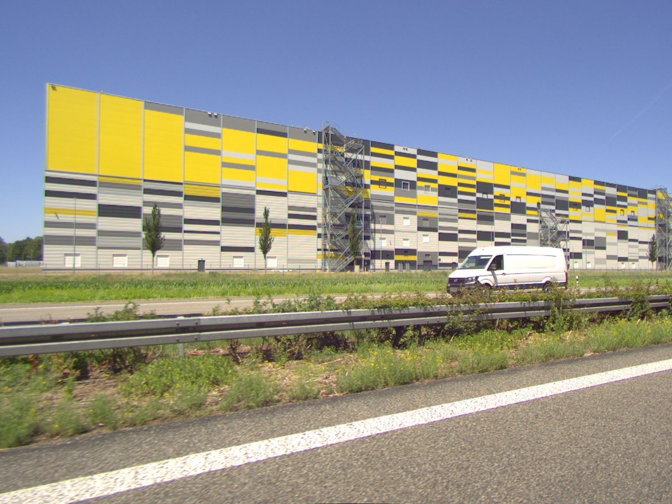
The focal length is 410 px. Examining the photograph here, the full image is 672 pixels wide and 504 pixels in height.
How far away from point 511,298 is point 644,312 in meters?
4.79

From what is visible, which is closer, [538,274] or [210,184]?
[538,274]

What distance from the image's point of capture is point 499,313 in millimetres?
7934

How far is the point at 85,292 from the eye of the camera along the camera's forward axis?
74.1ft

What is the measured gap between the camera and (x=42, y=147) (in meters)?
65.6

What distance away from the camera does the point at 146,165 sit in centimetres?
7198

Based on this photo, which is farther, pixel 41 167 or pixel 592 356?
pixel 41 167

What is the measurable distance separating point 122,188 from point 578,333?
245ft

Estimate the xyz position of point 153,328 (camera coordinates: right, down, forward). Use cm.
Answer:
(-227, 92, 527)

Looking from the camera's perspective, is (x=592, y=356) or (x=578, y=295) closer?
(x=592, y=356)

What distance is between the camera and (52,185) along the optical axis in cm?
6610

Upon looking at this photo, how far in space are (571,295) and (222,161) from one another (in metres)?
75.4

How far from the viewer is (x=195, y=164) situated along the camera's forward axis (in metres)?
75.5

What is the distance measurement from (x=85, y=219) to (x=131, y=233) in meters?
6.63

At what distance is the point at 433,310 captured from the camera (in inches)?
286

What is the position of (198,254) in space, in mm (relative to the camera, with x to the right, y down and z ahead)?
(-24369, 473, 75307)

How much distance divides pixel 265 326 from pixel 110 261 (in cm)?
7277

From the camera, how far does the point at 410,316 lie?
6903 millimetres

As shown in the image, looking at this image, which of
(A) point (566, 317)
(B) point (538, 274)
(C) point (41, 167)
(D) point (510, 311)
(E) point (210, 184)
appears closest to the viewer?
(D) point (510, 311)

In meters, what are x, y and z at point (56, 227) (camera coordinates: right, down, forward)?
(-43.04, -3.54, 66.10)

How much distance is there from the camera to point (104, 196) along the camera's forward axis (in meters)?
69.1

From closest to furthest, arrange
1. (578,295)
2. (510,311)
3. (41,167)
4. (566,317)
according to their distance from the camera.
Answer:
(510,311) < (566,317) < (578,295) < (41,167)

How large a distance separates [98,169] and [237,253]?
25452mm
